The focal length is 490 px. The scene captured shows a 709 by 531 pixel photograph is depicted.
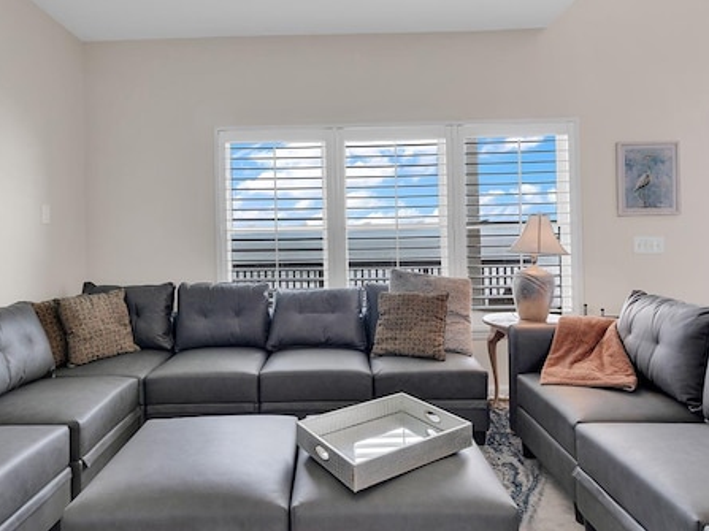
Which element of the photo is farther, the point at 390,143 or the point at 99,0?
the point at 390,143

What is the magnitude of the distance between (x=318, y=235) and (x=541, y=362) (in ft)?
5.99

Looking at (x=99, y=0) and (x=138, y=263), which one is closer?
(x=99, y=0)

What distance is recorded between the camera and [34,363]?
2447 mm

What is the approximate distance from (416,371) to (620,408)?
100 cm

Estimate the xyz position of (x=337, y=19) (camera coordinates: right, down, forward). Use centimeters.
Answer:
(-13, -178, 341)

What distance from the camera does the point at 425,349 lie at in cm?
301

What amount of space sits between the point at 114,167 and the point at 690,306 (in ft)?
12.5

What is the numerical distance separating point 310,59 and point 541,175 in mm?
1996

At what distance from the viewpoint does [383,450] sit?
182cm

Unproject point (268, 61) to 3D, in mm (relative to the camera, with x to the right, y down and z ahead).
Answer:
(-677, -1610, 3685)

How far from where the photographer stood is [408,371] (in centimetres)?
282

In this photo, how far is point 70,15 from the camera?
3.15 m

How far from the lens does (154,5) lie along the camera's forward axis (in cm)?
306

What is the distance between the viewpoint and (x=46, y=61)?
10.4 ft

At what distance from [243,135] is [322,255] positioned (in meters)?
1.14

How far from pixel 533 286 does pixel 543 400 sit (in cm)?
104

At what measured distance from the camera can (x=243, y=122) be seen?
3713 millimetres

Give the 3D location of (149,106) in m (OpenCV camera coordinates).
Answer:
(-1.63, -1.26, 3.68)

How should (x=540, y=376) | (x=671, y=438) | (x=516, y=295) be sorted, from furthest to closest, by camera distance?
(x=516, y=295) > (x=540, y=376) > (x=671, y=438)

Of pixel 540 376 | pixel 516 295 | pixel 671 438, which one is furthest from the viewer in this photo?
pixel 516 295

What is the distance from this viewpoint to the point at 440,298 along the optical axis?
123 inches

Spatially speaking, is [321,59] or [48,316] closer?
[48,316]
